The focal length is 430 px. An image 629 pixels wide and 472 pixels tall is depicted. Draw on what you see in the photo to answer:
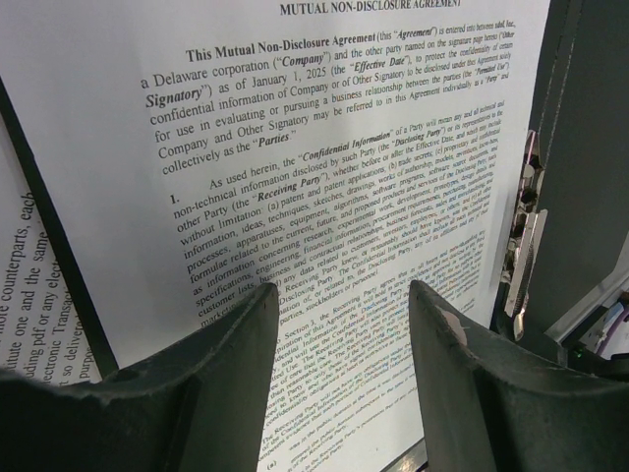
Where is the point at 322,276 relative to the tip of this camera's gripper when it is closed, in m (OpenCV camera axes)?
(-0.006, -0.003, 0.019)

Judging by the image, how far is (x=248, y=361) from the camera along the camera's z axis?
0.343ft

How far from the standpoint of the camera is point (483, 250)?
0.238m

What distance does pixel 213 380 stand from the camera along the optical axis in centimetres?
7.9

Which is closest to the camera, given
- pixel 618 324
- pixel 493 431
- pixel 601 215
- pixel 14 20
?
pixel 493 431

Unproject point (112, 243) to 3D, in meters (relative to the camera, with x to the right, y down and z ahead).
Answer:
(-0.053, 0.002, 0.115)

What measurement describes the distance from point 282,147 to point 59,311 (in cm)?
7.6

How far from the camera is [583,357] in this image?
16.46 inches

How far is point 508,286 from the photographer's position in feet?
0.857

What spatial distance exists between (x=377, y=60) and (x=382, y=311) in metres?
0.112

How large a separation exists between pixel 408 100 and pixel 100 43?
104 millimetres

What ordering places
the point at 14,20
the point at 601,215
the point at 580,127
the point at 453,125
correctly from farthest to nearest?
1. the point at 601,215
2. the point at 580,127
3. the point at 453,125
4. the point at 14,20

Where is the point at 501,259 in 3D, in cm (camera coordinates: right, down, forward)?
(11.6, 1.4, 25.4)

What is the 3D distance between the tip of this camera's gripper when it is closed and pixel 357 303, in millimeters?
40

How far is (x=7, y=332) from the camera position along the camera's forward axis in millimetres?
108

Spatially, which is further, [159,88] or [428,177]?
[428,177]

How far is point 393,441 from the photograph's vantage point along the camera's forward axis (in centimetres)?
25.6

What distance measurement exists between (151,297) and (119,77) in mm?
61

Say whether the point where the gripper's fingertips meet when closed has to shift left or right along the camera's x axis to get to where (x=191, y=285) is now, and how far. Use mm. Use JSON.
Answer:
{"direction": "left", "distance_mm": 47}

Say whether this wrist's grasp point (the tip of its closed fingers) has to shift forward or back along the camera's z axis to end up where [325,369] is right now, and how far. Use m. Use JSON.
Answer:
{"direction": "forward", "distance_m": 0.042}

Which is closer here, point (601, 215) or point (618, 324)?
point (601, 215)

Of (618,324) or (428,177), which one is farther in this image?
(618,324)

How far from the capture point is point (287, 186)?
0.463 feet

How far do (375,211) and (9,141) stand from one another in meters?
0.119

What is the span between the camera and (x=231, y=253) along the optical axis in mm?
138

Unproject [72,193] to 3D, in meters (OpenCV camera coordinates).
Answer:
(-0.057, -0.010, 0.105)

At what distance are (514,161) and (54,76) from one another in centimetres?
21.0
